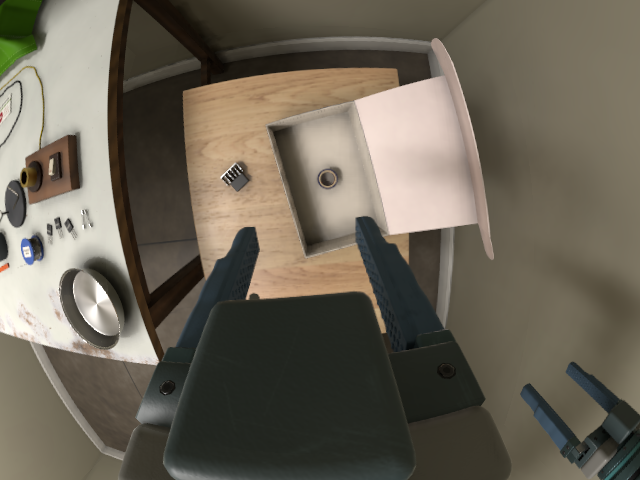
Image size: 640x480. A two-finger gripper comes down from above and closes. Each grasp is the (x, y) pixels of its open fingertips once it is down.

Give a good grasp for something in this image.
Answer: [[223, 192], [250, 163]]

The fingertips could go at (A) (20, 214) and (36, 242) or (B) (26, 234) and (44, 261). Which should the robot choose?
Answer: B

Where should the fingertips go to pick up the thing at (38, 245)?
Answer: [[30, 231], [40, 266]]

